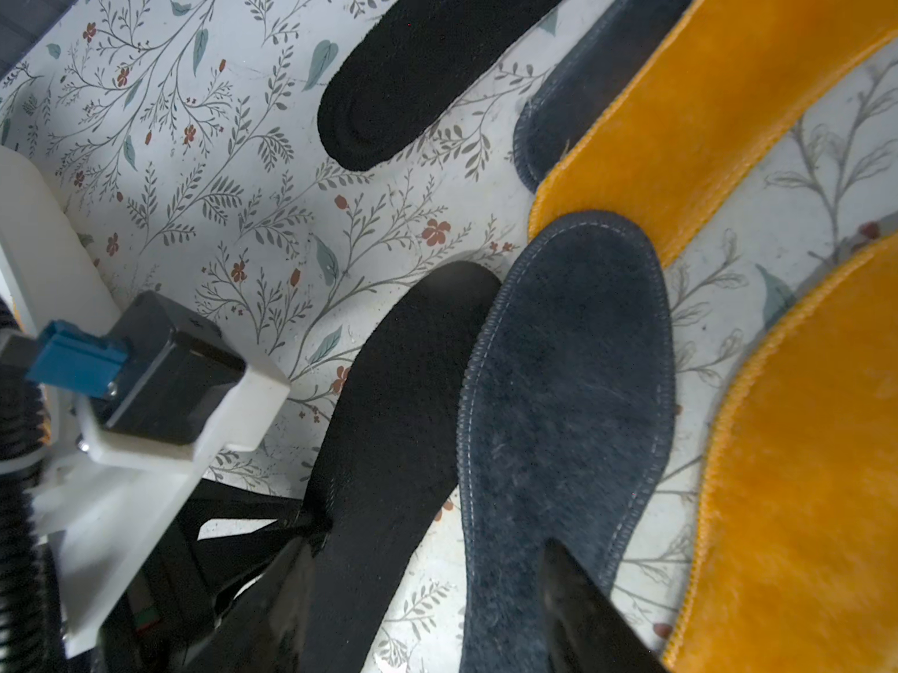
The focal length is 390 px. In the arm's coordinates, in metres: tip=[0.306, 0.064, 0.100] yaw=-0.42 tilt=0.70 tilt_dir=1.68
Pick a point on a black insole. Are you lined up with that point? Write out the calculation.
Black insole: pixel (382, 485)
Where the gripper would land, going straight down: (503, 489)
Offset right in the picture ≈ -0.061 m
Offset up in the picture ≈ -0.004 m
Picture right, in the arm's axes = (cos(yaw), sin(yaw)) = (cos(-0.42), sin(-0.42)) = (0.913, -0.408)
Picture up, in the arm's axes = (-sin(yaw), cos(yaw)) = (0.408, 0.913)
Move = offset right × picture right + offset up × picture up = -0.061 × (0.913, -0.408) + (-0.004) × (0.408, 0.913) = (-0.057, 0.021) m
Goal = tip + move = (0.306, 0.064) + (-0.057, 0.021) = (0.249, 0.085) m
Length of the move = √((-0.057)² + 0.021²) = 0.061 m
Lined up (within 0.02 m)? 0.061 ≥ 0.02, so no
